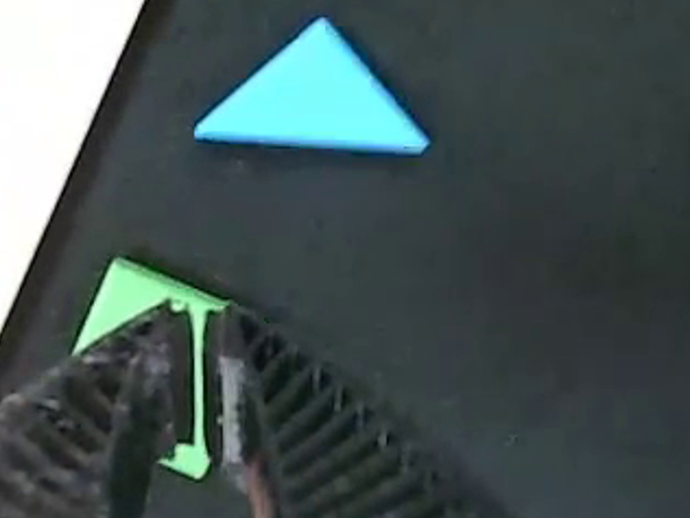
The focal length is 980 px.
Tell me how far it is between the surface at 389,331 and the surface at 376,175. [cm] 3.4 cm
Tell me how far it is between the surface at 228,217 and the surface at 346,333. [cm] 3.6 cm
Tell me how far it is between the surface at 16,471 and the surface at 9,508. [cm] 0.6 cm
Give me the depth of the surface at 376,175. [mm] 212 mm
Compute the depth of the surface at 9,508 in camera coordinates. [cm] 9.3 cm
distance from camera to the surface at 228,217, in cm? 20.8 cm
